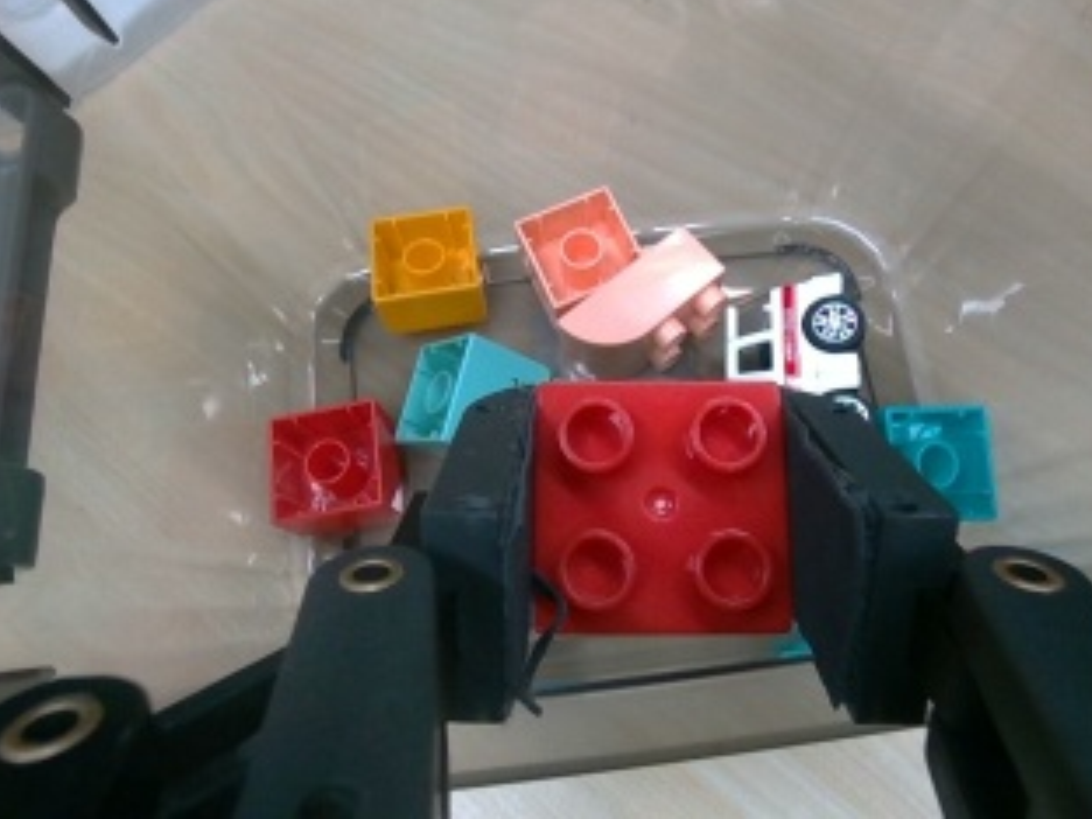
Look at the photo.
Toward which side of the frame must the little toy car at (x=796, y=330) be moved to get to the small red brick at (x=334, y=467)? Select left or right.
[A] right
[B] left
B

quick depth q: does the small red brick at (x=334, y=467) need to go farther from the cam or closer to the cam to get to the red four-stud brick at (x=659, y=505)?
[A] farther
[B] closer
B

Is the small red brick at (x=334, y=467) too wide relative to a 9 centimeters gripper opening?
[A] Yes
[B] No
B

With the little toy car at (x=796, y=330) as the reference, is the yellow brick at (x=428, y=271) to its left or right in the image?
[A] left
[B] right
A

Which direction, right or left, would a robot push the yellow brick at (x=428, y=271) to get it to the red four-stud brick at (x=659, y=505)?
[A] right
[B] left
A

On screen, relative to the small red brick at (x=334, y=467), is the little toy car at (x=796, y=330) up or down?
[A] up
[B] down
A

